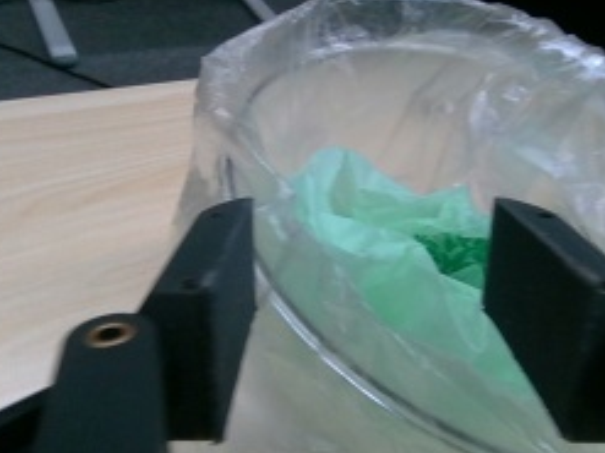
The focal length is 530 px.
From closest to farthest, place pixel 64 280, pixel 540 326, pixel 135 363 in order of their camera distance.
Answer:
pixel 135 363 < pixel 540 326 < pixel 64 280

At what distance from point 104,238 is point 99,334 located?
261 mm

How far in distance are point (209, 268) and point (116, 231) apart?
10.22 inches

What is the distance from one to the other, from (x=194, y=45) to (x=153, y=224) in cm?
163.5

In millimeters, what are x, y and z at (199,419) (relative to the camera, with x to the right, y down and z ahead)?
(-14, 26, 74)

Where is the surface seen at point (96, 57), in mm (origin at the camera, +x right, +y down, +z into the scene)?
(-636, -525, 1650)

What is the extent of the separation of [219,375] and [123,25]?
196.3cm

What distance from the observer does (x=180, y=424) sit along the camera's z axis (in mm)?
75

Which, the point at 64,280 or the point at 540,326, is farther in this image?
the point at 64,280

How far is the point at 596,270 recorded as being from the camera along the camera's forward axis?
7.4 centimetres

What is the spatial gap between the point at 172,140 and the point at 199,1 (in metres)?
1.867

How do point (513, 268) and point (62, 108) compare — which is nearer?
point (513, 268)

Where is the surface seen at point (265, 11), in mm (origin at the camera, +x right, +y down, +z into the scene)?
(-140, -830, 2015)

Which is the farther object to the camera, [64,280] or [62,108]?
[62,108]

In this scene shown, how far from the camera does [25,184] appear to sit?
1.083ft

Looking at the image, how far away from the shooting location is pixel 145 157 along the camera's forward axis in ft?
1.201

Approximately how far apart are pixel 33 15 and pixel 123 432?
2049mm

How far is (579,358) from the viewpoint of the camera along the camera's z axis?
0.238ft

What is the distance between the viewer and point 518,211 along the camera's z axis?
96mm

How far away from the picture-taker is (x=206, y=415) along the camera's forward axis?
7.4 cm

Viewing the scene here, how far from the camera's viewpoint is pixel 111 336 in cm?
6.7

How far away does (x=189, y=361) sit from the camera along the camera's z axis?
0.073 metres

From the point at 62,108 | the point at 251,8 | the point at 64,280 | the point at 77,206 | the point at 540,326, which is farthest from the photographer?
the point at 251,8
